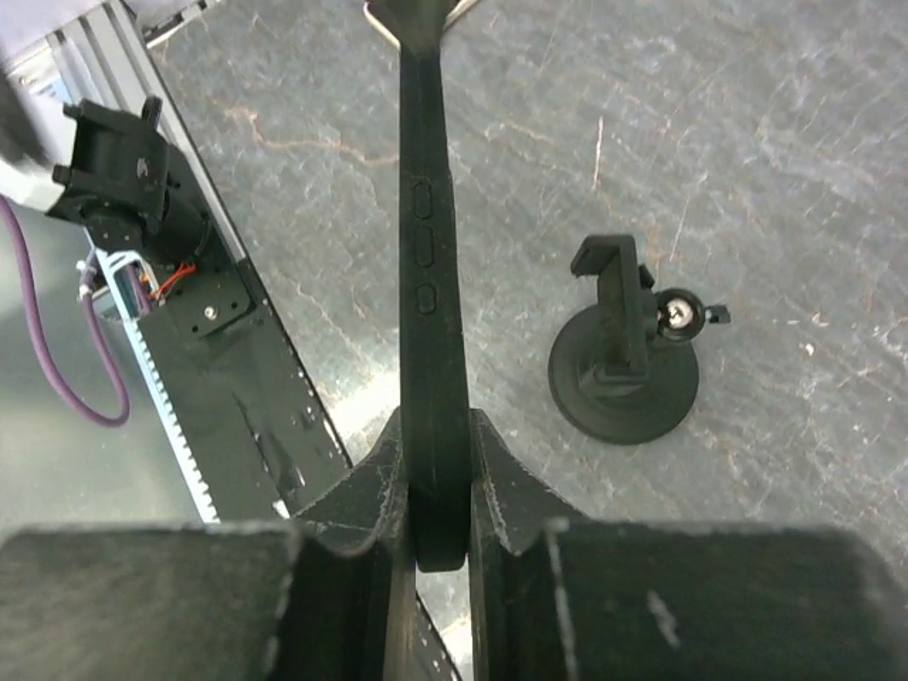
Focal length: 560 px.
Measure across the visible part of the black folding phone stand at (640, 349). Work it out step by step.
Physical size ≈ 10.2 cm
Edge pixels: (572, 319), (698, 375)
Size in the image = √((698 - 572)² + (375 - 319)²) = 138 px
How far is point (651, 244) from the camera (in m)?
0.45
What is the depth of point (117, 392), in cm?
48.5
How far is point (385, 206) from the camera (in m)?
0.50
